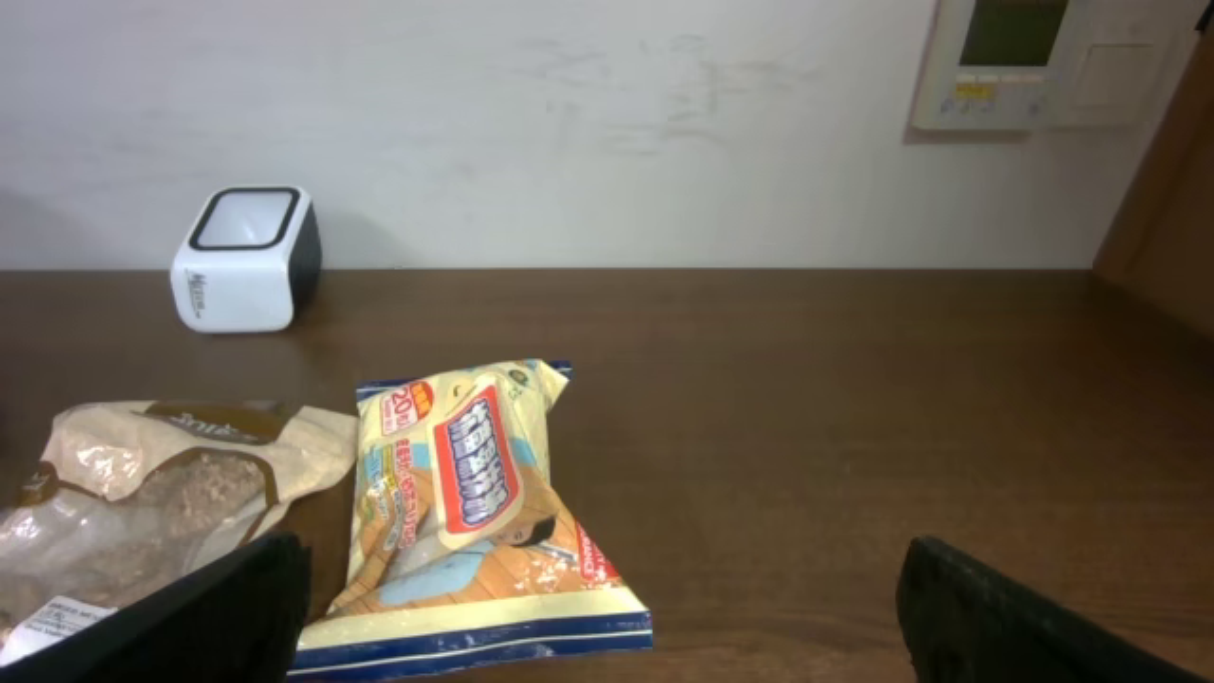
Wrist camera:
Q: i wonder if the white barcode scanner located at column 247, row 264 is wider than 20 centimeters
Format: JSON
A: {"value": false}
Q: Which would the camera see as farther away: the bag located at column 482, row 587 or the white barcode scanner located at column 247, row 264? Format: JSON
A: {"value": "white barcode scanner"}
